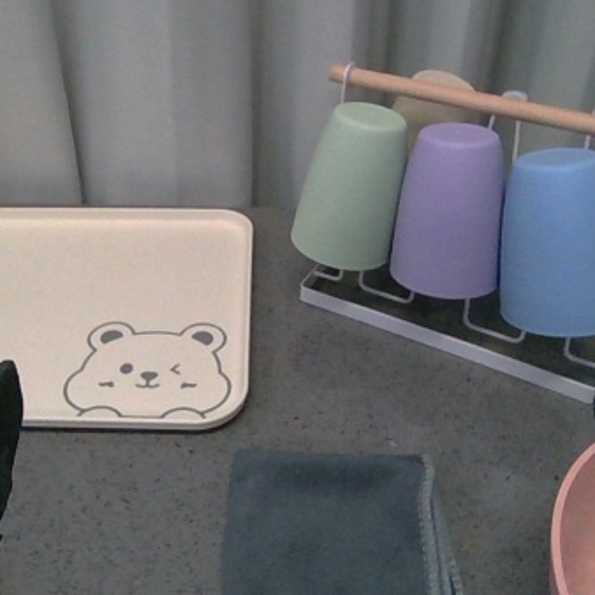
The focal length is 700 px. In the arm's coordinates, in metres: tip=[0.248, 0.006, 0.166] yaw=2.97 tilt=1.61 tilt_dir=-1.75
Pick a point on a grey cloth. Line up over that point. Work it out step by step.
Grey cloth: at (337, 550)
Going straight down, the gripper lands: below the picture
Gap right in the picture ~ 0.037 m
Gap up in the picture ~ 0.168 m
Picture right, in the arm's axes = (cos(yaw), sin(yaw)) = (cos(2.97), sin(2.97)) = (-0.985, 0.171)
Picture up, in the arm's axes = (-sin(yaw), cos(yaw)) = (-0.171, -0.985)
Move = gap right * picture right + gap up * picture up = 0.037 * (-0.985, 0.171) + 0.168 * (-0.171, -0.985) = (-0.065, -0.159) m
Goal = tip + move = (0.248, 0.006) + (-0.065, -0.159) = (0.183, -0.153) m
Distance to move = sqrt((-0.065)**2 + (-0.159)**2) = 0.172 m
Lined up to begin with (within 0.02 m)? 0.172 >= 0.02, so no
